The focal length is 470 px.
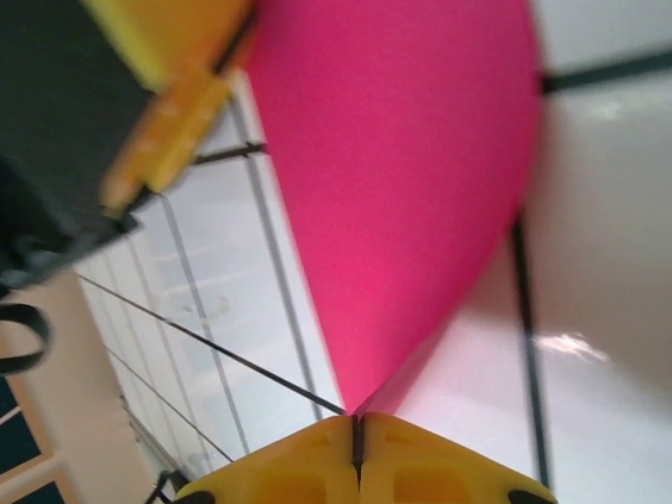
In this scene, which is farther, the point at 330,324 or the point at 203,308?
the point at 203,308

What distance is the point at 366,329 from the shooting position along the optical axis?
14.2cm

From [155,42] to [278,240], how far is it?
0.085 metres

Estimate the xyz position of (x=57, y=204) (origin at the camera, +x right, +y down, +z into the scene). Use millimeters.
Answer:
(-58, -10, 100)

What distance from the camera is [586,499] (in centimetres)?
10.1

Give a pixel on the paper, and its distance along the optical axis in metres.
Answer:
(397, 155), 0.111 metres

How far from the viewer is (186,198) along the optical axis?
0.737ft

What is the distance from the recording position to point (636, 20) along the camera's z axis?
6.8cm

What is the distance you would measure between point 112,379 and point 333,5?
0.681 m

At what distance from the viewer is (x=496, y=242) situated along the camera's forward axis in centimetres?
9.8

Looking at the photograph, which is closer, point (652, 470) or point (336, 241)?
point (652, 470)

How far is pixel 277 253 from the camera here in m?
0.174

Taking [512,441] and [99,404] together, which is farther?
[99,404]

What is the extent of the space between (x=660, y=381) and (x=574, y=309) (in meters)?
0.019

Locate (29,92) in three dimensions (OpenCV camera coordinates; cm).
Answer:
(-6.0, -3.1, 9.4)

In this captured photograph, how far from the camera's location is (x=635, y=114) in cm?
7.2

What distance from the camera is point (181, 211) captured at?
0.771 ft

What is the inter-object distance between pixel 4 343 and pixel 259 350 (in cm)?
52.3
